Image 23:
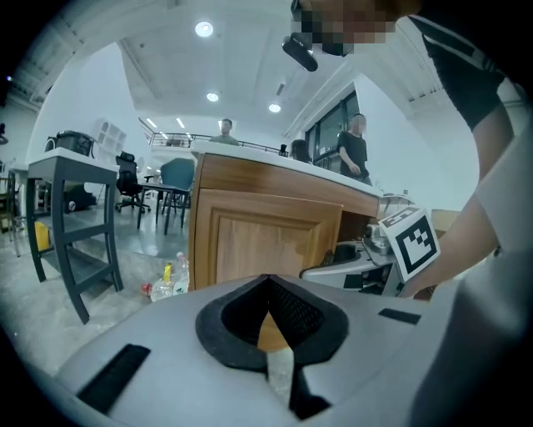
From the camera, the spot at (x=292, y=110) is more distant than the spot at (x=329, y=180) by 4.51 m.
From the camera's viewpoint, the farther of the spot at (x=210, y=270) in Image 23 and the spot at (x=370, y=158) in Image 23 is the spot at (x=370, y=158) in Image 23.
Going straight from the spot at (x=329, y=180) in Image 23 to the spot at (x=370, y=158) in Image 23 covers 3.01 m.
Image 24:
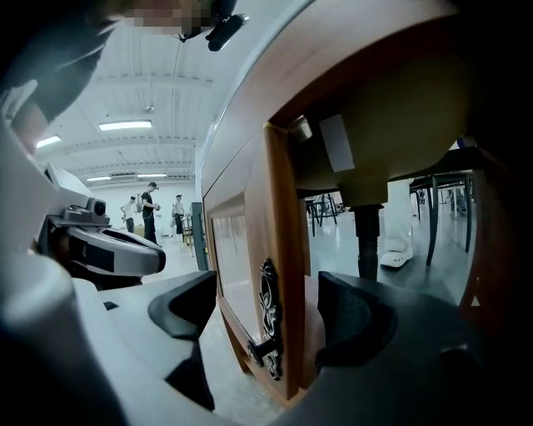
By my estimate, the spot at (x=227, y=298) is 0.22 m from the camera.
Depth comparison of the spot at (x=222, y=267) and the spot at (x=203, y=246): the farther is the spot at (x=203, y=246).
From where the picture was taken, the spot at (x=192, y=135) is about 2.82 m away.
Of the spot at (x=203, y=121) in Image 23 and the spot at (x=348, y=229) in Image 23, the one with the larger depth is the spot at (x=203, y=121) in Image 23.
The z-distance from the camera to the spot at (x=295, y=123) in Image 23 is 5.16 m.
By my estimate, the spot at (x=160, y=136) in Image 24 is 2.42 m from the camera.
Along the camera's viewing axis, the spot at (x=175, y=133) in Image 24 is 2.51 m out.
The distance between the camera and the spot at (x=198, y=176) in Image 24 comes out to 2.81 m.
